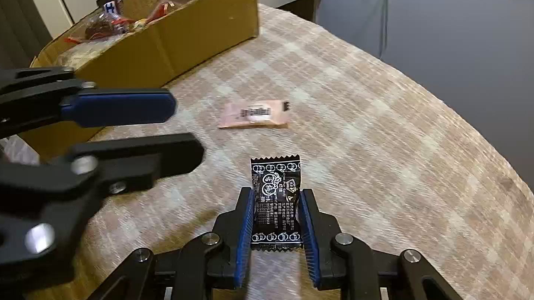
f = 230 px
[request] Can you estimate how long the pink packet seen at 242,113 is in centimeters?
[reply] Approx. 4.8 cm
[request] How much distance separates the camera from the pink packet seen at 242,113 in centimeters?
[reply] Approx. 16.1 cm
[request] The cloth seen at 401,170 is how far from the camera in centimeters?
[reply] Approx. 13.3 cm
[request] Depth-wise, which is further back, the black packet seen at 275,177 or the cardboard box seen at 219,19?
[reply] The cardboard box
